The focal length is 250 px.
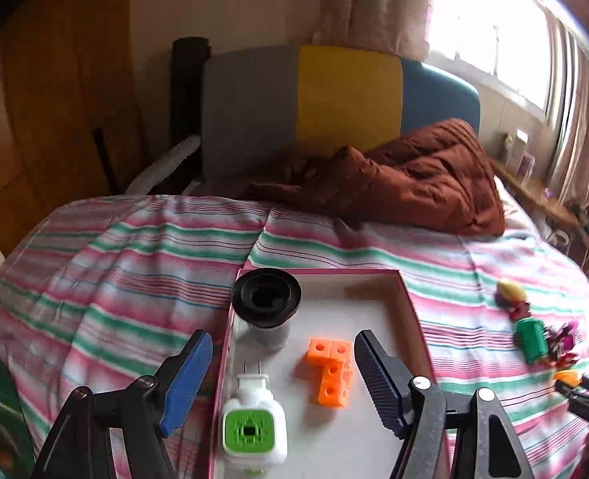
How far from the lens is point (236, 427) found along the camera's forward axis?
12.7cm

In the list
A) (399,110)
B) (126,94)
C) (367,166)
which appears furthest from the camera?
(126,94)

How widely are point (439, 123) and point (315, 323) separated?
66.7cm

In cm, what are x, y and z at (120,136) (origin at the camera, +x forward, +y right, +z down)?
(91.9, -84.9, -54.6)

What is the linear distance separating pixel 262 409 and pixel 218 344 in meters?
0.102

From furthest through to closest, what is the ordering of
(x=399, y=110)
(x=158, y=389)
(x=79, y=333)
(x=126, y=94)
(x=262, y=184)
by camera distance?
1. (x=126, y=94)
2. (x=399, y=110)
3. (x=262, y=184)
4. (x=79, y=333)
5. (x=158, y=389)

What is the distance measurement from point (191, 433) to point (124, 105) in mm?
1378

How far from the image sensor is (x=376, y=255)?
32.7 cm

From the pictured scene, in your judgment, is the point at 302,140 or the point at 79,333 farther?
the point at 302,140

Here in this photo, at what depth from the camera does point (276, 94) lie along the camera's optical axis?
0.777m

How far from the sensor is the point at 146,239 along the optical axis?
353mm

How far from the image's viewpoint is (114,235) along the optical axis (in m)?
0.359

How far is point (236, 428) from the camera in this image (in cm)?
12.6

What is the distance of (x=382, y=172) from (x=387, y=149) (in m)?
0.315

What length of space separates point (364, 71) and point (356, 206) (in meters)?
0.672

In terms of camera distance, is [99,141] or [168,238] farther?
[99,141]

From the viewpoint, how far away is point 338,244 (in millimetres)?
356

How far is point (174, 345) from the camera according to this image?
0.220m

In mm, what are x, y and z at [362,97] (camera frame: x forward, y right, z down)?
(747, 242, -510)

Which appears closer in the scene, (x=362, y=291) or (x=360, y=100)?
(x=362, y=291)

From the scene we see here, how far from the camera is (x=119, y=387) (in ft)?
0.569

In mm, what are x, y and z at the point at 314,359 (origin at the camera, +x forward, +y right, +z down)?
(197, 19, 105)

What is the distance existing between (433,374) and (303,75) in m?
0.912
